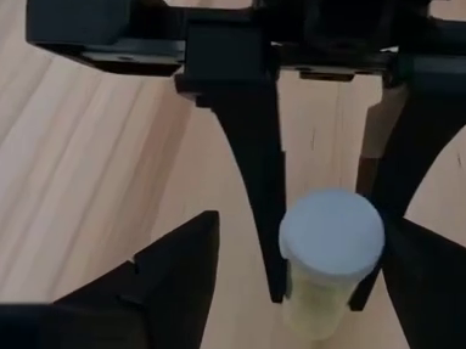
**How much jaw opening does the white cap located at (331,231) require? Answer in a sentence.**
A gripper closing on the white cap located at (331,231) needs an opening of about 2.7 cm.

